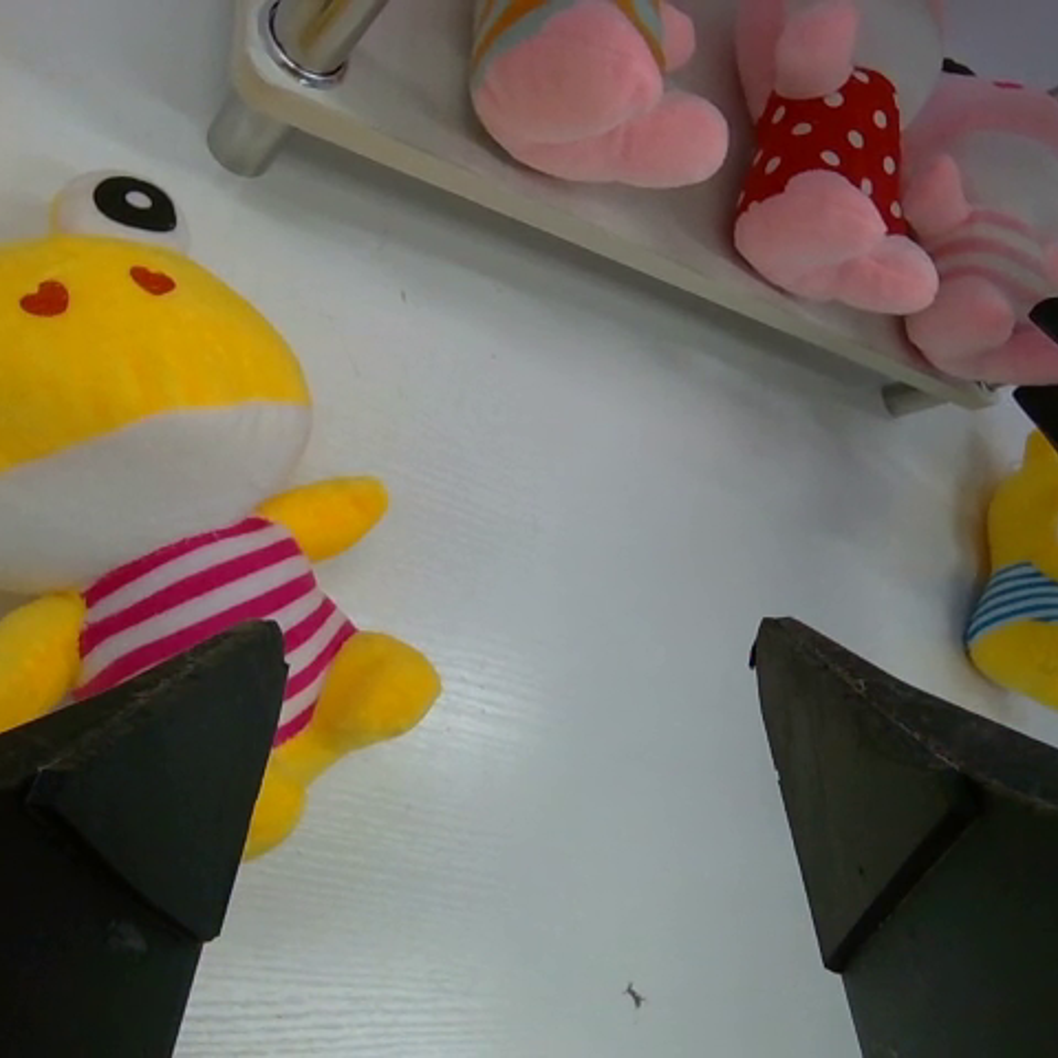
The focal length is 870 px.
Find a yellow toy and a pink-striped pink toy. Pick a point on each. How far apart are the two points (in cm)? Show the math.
Yellow toy: at (1034, 640), depth ≈ 56.9 cm
Pink-striped pink toy: at (995, 159), depth ≈ 45.7 cm
Offset across the image ≈ 28.3 cm
Depth offset = 56.9 - 45.7 = 11.2 cm
Straight-line distance = √(offset across the image² + depth offset²) = √(28.3² + 11.2²) = 30.4 cm
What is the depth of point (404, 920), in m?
0.320
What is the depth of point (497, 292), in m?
0.397
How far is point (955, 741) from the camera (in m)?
0.088
